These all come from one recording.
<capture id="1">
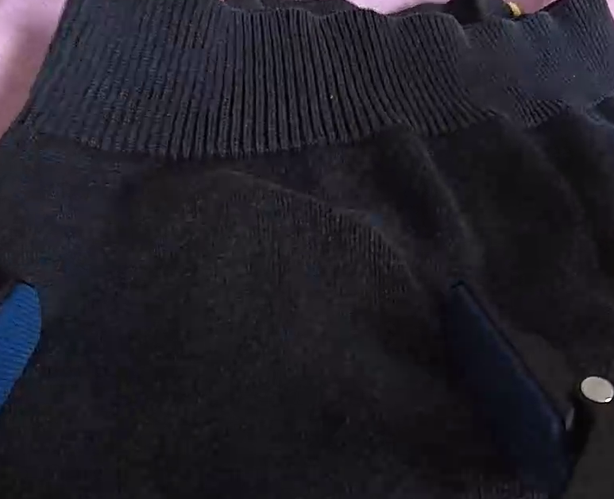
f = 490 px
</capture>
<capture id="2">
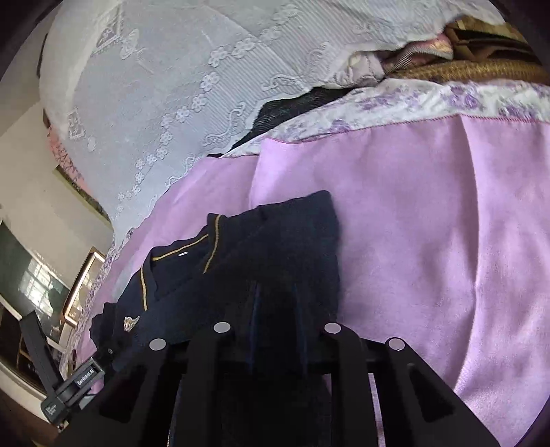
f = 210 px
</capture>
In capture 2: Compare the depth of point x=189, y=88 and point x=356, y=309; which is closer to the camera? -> That's point x=356, y=309.
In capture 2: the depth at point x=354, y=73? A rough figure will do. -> Depth: 27 centimeters.
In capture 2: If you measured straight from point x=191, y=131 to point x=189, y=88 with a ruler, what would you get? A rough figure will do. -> Looks like 12 centimeters.
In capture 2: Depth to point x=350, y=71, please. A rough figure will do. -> Its depth is about 27 centimeters.
